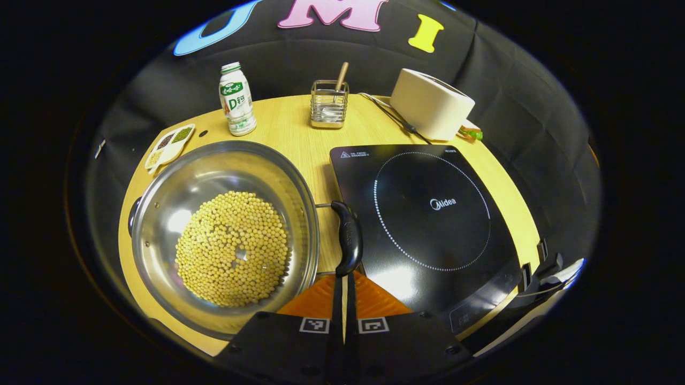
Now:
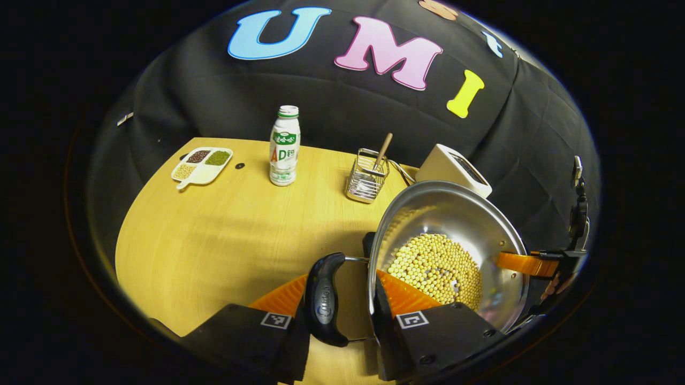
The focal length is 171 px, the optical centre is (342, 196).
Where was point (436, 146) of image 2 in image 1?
[403, 70]
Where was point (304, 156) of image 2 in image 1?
[263, 106]
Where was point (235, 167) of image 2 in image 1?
[199, 135]
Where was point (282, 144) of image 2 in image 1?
[229, 94]
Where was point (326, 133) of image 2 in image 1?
[284, 84]
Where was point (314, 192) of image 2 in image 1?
[277, 133]
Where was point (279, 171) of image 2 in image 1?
[235, 121]
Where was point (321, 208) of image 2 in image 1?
[285, 144]
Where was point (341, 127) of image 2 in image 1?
[299, 74]
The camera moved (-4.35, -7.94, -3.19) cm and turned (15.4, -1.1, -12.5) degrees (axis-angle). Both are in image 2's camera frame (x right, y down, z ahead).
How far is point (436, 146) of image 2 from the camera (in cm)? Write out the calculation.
Match in image 1: (403, 70)
Lens distortion: too large to triangulate
Depth ≈ 44.1 cm
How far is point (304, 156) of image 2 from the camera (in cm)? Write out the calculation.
Match in image 1: (263, 106)
Lens distortion: too large to triangulate
Depth ≈ 51.0 cm
